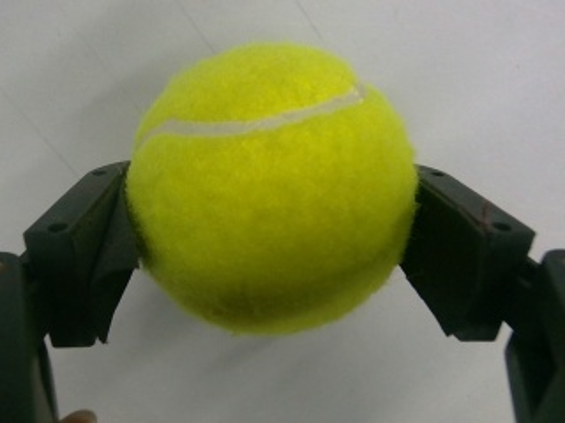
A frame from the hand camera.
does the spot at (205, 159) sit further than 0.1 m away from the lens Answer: no
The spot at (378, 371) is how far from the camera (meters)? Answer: 0.152 m
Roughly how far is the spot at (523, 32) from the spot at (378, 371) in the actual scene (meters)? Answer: 0.131 m
